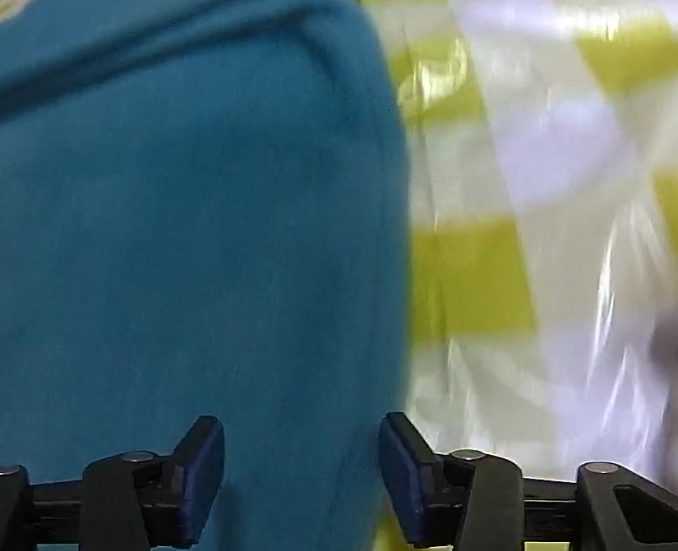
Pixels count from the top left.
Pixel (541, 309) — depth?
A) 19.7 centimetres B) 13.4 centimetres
A) 19.7 centimetres
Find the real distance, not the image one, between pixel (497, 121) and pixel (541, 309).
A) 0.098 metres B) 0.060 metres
A) 0.098 metres
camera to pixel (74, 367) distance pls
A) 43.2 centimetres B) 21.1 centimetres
B) 21.1 centimetres
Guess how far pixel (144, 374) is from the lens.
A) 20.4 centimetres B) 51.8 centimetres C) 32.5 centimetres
A) 20.4 centimetres
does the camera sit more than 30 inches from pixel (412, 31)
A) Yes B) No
B) No
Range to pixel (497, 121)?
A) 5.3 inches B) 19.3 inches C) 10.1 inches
C) 10.1 inches
